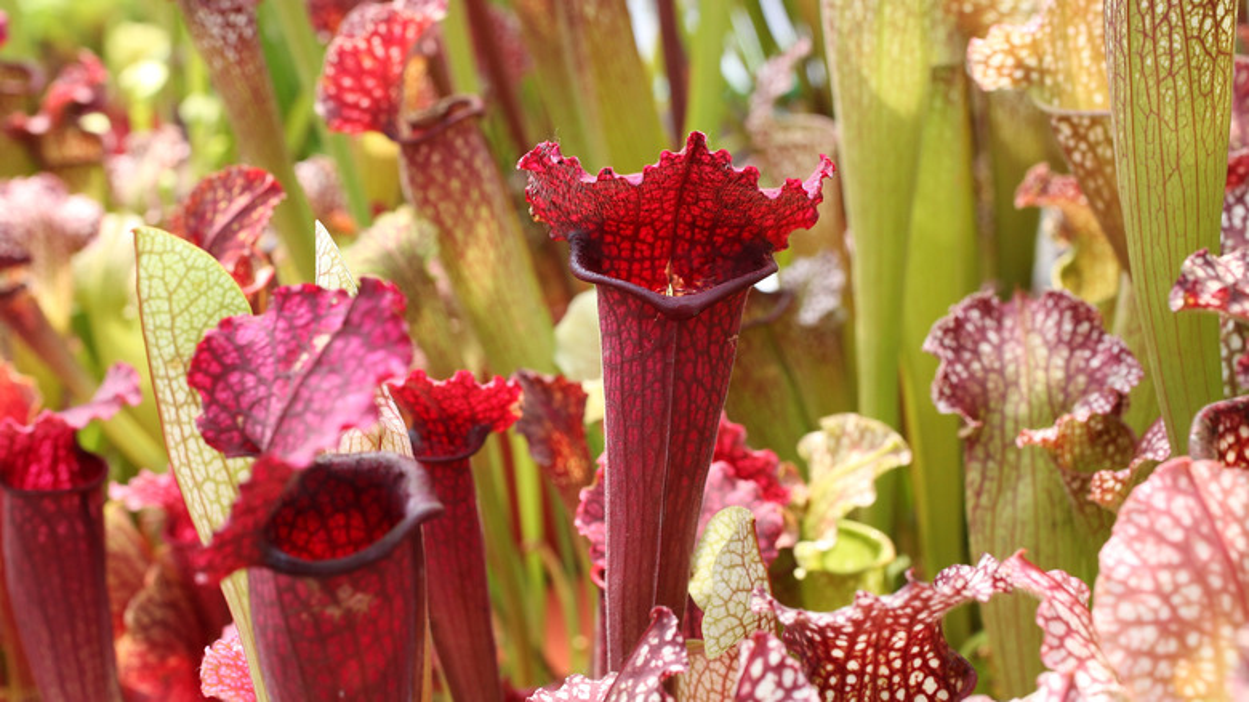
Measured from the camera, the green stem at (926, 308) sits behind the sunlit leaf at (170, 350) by 0.243 m.
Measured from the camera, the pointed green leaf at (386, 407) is 0.428 m away.
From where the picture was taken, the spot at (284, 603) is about 0.382 m away.
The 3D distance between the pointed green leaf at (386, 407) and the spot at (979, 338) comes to 0.209 m.
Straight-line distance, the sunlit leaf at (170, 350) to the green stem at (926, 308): 0.336 m.
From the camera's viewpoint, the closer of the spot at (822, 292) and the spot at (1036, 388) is the spot at (1036, 388).
